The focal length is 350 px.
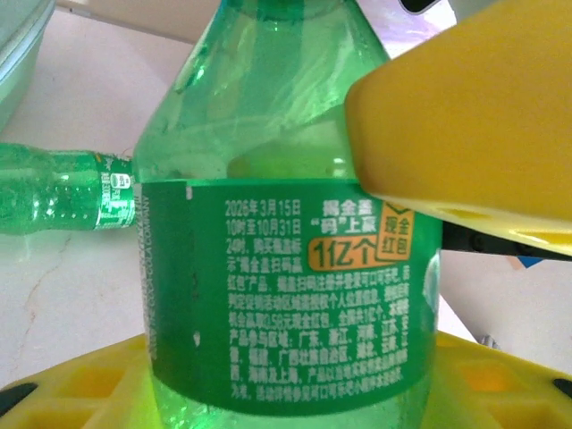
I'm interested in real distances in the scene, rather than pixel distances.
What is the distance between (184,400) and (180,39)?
25.67 inches

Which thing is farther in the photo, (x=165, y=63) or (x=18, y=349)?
(x=165, y=63)

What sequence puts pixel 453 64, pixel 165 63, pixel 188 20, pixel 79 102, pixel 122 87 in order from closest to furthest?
pixel 453 64
pixel 79 102
pixel 122 87
pixel 165 63
pixel 188 20

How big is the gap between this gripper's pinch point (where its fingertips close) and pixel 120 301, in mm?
214

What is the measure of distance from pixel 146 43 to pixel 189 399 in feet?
1.804

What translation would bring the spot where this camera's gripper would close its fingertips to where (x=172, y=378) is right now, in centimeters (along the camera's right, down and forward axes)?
(-2.0, -0.8, -3.6)

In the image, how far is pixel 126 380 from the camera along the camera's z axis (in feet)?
0.213

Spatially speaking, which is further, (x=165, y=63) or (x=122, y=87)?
(x=165, y=63)

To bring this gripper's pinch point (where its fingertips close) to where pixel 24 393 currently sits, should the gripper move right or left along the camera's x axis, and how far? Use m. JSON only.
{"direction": "left", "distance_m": 0.047}

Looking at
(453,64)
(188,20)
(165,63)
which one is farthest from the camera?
(188,20)

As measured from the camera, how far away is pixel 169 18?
558mm

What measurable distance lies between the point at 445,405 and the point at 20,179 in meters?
0.254

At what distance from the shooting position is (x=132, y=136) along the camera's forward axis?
37.3 cm

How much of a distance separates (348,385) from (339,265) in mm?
18

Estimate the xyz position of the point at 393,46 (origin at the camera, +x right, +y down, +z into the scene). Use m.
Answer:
(0.104, -0.162, 0.337)

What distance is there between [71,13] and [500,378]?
1.810 feet

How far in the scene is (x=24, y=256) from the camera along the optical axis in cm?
24.0

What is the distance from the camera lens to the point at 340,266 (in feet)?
0.160

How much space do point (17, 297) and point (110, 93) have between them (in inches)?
9.96

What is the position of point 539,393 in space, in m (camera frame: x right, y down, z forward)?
(0.043, 0.030, 0.059)

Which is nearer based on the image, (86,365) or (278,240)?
(278,240)

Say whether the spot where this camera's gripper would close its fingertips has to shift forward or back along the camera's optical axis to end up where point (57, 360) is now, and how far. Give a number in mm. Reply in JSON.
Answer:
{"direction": "forward", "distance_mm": 124}

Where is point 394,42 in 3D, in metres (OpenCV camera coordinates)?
(0.104, -0.165, 0.335)

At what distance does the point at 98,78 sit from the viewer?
15.46 inches

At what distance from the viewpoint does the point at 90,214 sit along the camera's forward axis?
0.805ft

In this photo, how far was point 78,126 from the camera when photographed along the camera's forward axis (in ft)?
1.099

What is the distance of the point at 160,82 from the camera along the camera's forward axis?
462 millimetres
